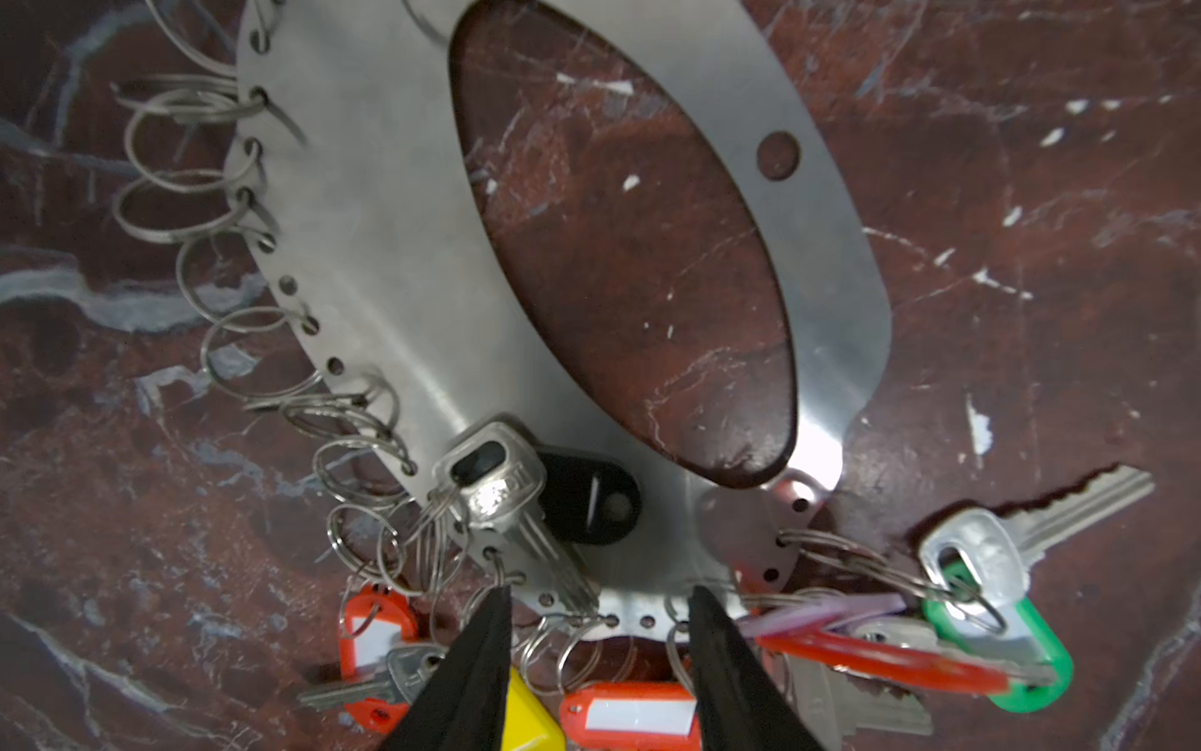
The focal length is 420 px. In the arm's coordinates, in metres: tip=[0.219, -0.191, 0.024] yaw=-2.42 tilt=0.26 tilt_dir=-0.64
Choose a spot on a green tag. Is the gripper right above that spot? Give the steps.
Green tag: pixel (1028, 645)
Spot straight below the gripper: (598, 564)
Gap right in the image ≈ 0.112 m
Gap up in the image ≈ -0.018 m
Image right, in the arm's axes = (cos(yaw), sin(yaw)) = (cos(-2.42), sin(-2.42)) = (-0.751, -0.661)
Image up, in the arm's axes = (-sin(yaw), cos(yaw)) = (0.661, -0.751)
Move = gap right × image right + gap up × image up = 0.112 × (-0.751, -0.661) + (-0.018) × (0.661, -0.751) = (-0.096, -0.061) m
New position = tip + move = (0.219, -0.191) + (-0.096, -0.061) = (0.123, -0.252) m
Distance to move = √((-0.096)² + (-0.061)²) = 0.114 m
Lined up (within 0.02 m)? 0.114 ≥ 0.02, so no
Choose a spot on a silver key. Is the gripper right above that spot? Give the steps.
Silver key: pixel (840, 710)
Spot straight below the gripper: (598, 564)
Gap right in the image ≈ 0.069 m
Gap up in the image ≈ -0.043 m
Image right, in the arm's axes = (cos(yaw), sin(yaw)) = (cos(-2.42), sin(-2.42)) = (-0.751, -0.661)
Image up, in the arm's axes = (-sin(yaw), cos(yaw)) = (0.661, -0.751)
Move = gap right × image right + gap up × image up = 0.069 × (-0.751, -0.661) + (-0.043) × (0.661, -0.751) = (-0.080, -0.013) m
New position = tip + move = (0.219, -0.191) + (-0.080, -0.013) = (0.139, -0.204) m
Distance to move = √((-0.080)² + (-0.013)²) = 0.081 m
Lined up (within 0.02 m)? 0.081 ≥ 0.02, so no
